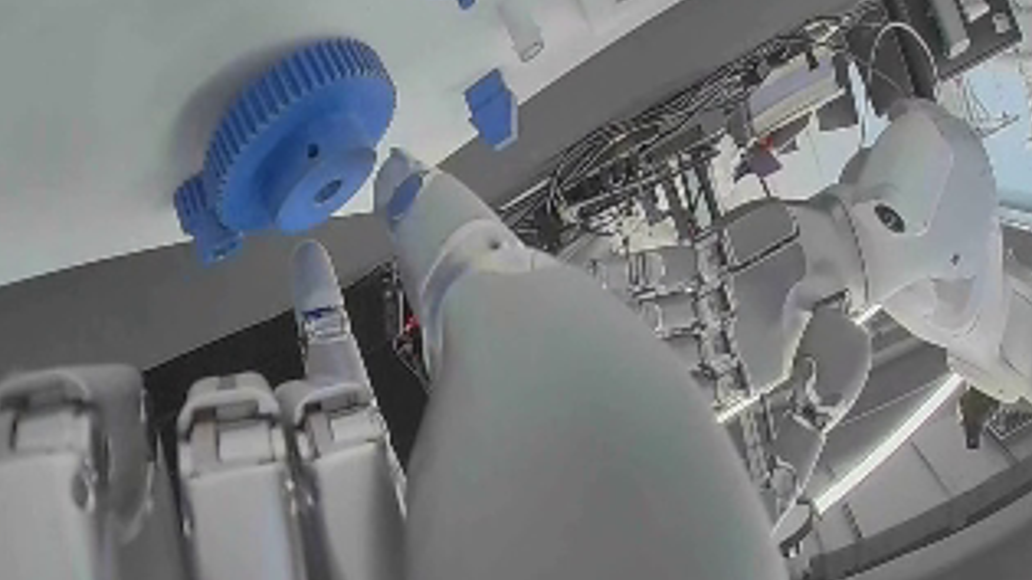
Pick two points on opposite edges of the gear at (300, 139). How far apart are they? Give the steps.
Physical size ≈ 7.4 cm
Endpoints: (194, 245), (380, 60)
Apparent size = √((380 - 194)² + (245 - 60)²) = 262 px
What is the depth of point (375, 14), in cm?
10.4
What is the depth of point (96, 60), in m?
0.06
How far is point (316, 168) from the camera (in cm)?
10.9
